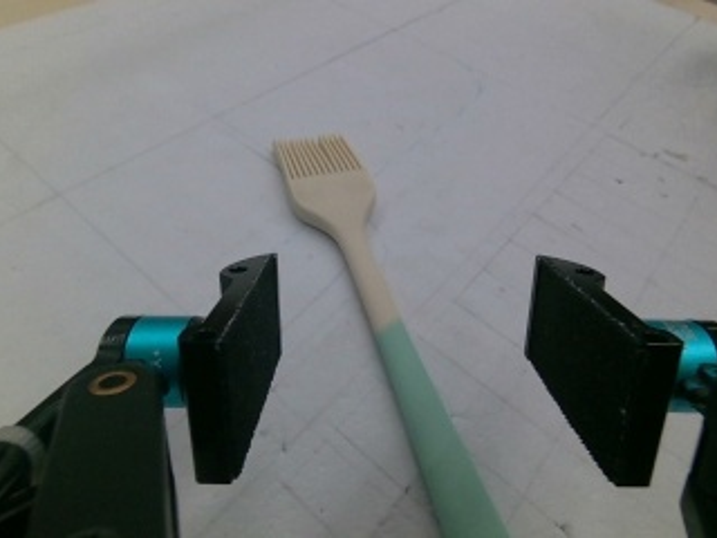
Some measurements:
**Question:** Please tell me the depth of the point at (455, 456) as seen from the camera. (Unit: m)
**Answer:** ~0.125 m.

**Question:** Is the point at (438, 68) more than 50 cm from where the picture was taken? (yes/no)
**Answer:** No.

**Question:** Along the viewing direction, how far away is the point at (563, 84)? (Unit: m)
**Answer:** ~0.262 m.

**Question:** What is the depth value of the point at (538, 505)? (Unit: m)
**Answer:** ~0.123 m.

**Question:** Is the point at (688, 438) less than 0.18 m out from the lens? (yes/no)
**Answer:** Yes.

